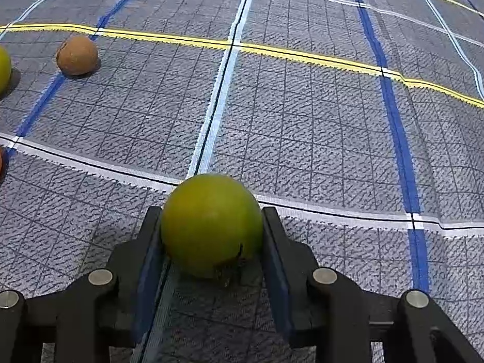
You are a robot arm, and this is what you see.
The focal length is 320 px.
* **the green fruit located at (211, 217) width across:** 0.03 meters
* **the small brown fruit located at (76, 56) to the green fruit located at (211, 217) straight line:** 0.14 meters
